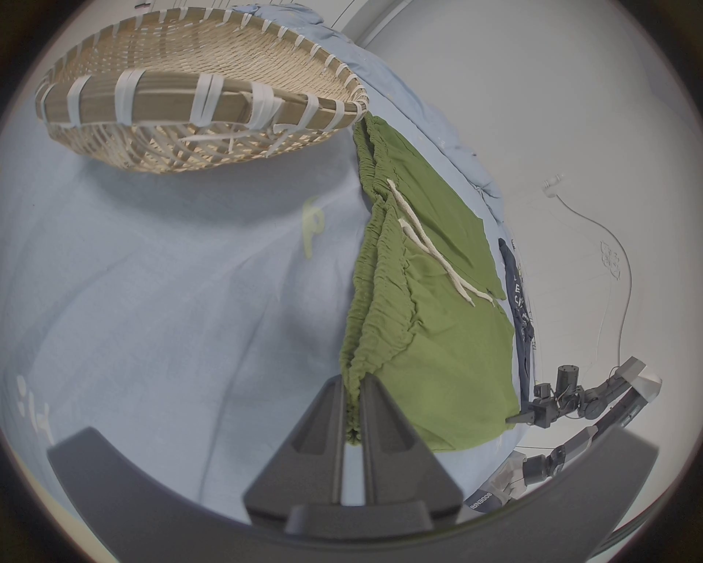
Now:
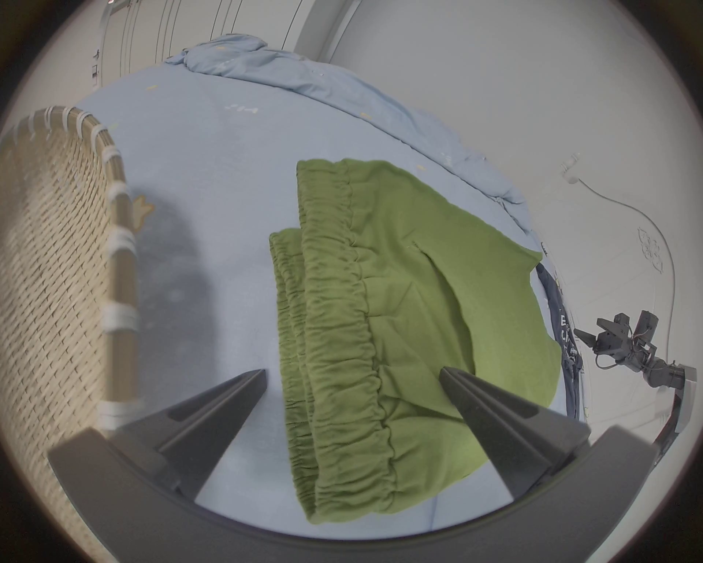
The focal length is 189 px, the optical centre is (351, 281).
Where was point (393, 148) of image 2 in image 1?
[404, 121]
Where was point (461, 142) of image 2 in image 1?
[457, 136]
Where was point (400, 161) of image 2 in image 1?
[407, 129]
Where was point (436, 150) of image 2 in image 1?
[434, 134]
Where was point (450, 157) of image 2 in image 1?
[445, 142]
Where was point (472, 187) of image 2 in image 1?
[458, 170]
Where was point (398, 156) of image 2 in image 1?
[406, 126]
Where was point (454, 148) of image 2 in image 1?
[449, 137]
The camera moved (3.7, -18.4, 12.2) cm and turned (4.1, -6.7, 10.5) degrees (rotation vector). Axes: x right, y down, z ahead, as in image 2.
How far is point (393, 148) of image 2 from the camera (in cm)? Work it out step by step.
Same point in image 1: (404, 121)
Lens distortion: too large to triangulate
Estimated depth ≈ 31.8 cm
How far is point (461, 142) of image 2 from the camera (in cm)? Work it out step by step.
Same point in image 1: (457, 136)
Lens distortion: too large to triangulate
Estimated depth ≈ 50.5 cm
